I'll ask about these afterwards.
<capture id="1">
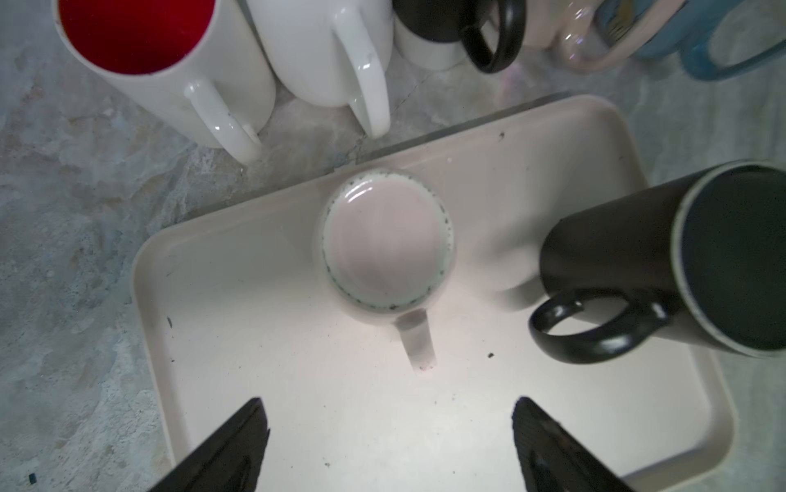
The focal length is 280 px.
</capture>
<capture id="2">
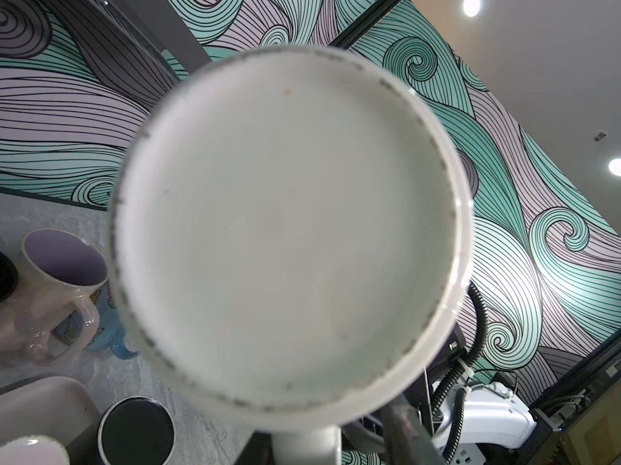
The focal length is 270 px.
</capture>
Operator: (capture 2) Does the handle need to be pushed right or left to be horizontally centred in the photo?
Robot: right
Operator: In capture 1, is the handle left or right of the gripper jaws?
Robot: right
